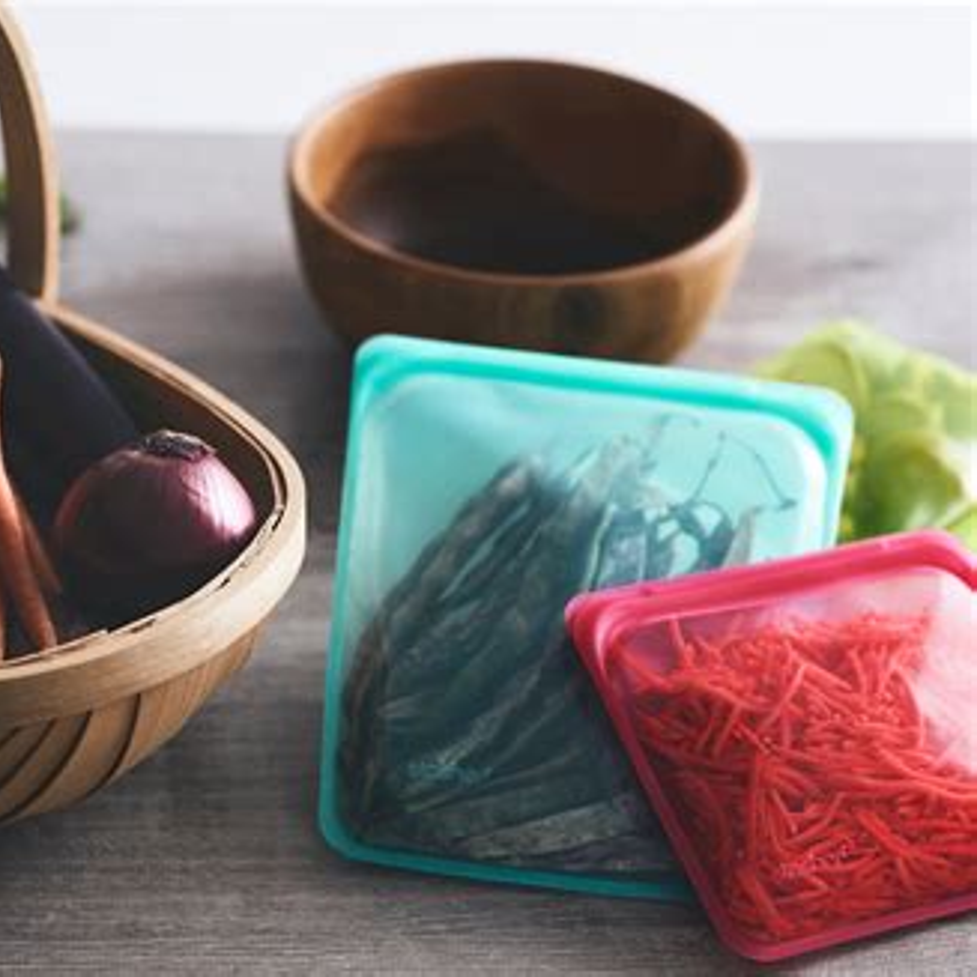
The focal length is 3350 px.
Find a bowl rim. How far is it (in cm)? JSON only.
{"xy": [557, 279], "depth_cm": 135.0}
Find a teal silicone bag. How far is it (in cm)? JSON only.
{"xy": [500, 590], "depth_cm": 123.2}
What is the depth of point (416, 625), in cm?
123.4
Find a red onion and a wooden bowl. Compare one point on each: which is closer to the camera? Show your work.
Red onion: at (150, 524), depth ≈ 117.9 cm
Wooden bowl: at (518, 210), depth ≈ 150.1 cm
Depths: 117.9 < 150.1
Answer: red onion
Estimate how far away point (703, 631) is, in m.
1.195
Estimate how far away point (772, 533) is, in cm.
124.0
